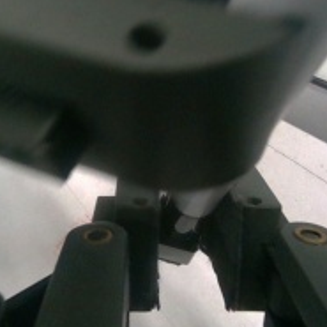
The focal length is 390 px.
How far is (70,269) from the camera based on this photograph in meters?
0.070

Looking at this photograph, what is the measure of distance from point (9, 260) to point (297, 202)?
0.156 meters

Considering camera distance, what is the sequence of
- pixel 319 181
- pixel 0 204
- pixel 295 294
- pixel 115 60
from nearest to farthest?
pixel 115 60, pixel 295 294, pixel 319 181, pixel 0 204

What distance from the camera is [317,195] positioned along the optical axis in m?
0.174

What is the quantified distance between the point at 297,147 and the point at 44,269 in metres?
0.144

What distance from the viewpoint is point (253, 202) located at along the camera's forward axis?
90 millimetres

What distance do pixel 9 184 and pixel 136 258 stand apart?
18.7 cm

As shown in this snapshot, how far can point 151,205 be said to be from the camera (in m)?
0.091

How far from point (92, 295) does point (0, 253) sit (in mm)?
178

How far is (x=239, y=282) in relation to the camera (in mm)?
89

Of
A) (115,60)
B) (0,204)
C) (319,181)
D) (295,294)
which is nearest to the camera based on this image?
(115,60)

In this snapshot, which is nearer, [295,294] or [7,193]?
[295,294]

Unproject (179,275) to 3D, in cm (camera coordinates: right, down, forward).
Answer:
(0.7, 5.0, 17.6)

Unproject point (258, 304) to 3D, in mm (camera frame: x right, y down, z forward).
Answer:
(22, 33, 92)

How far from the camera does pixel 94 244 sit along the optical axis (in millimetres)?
78

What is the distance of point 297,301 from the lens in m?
0.070

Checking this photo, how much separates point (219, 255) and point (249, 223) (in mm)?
15

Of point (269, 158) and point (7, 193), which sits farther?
point (7, 193)

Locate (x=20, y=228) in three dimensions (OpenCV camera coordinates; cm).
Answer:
(-8.5, 3.9, 22.5)

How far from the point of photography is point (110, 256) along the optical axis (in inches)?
2.96

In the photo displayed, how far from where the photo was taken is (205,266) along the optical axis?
0.570 ft

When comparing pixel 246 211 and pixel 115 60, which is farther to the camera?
pixel 246 211
